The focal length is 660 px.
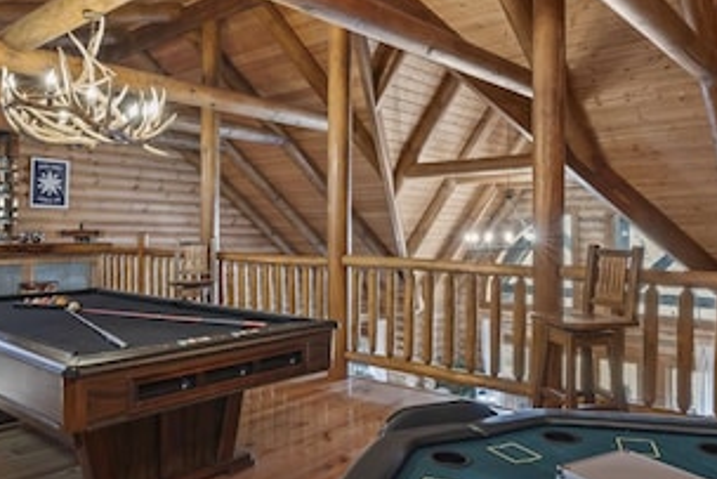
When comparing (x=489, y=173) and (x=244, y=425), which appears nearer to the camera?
(x=244, y=425)

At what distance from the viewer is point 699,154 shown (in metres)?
5.98

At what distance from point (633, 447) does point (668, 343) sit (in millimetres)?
7687

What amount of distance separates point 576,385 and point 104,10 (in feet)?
12.4

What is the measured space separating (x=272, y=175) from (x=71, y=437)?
7422 millimetres

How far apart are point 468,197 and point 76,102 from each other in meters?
6.97

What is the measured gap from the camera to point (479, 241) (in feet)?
34.2

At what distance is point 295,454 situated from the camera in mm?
3566

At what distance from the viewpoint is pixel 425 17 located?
6.26m

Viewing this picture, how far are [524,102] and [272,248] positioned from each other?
5953 millimetres

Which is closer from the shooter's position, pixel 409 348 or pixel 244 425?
pixel 244 425

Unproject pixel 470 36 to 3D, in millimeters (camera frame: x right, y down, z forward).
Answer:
(1085, -1979, 6312)

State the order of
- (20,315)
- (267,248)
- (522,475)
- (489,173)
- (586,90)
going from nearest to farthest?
(522,475), (20,315), (586,90), (489,173), (267,248)

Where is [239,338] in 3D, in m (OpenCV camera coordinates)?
(-0.52, 0.42, 2.85)

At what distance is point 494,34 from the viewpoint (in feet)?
20.1

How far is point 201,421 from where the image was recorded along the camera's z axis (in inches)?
125

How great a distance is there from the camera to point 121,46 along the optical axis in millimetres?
8102

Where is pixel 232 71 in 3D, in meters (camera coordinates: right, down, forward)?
(-1.64, -2.18, 8.37)

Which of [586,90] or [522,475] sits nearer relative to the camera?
[522,475]

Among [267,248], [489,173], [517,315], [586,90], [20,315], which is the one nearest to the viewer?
[20,315]

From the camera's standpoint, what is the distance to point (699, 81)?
16.2 feet

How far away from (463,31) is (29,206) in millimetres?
5839

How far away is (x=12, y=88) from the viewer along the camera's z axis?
12.4 feet
